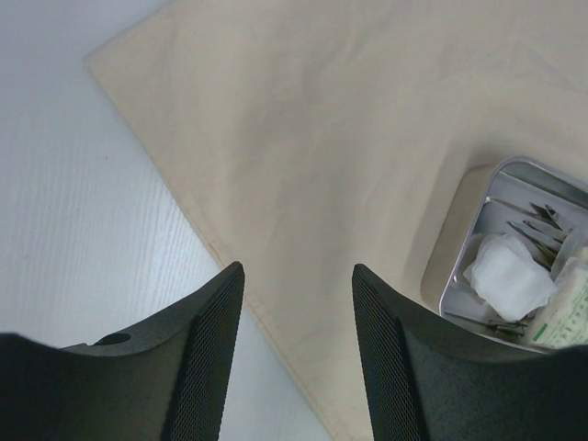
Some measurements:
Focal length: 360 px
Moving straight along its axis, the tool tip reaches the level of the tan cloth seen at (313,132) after seventeen centimetres.
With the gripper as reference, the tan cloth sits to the right.
